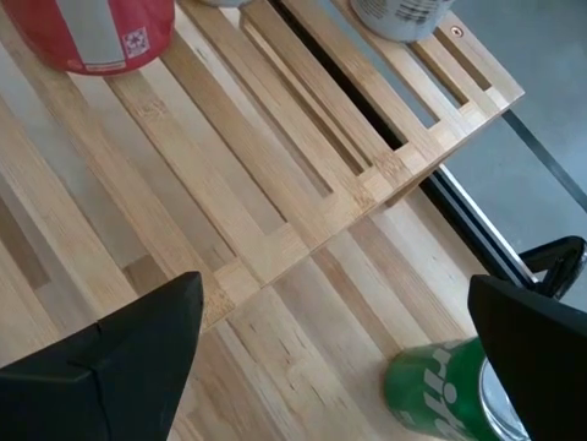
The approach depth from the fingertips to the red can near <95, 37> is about 0.066 metres.
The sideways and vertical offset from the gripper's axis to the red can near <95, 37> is 0.090 metres to the left and 0.068 metres up.
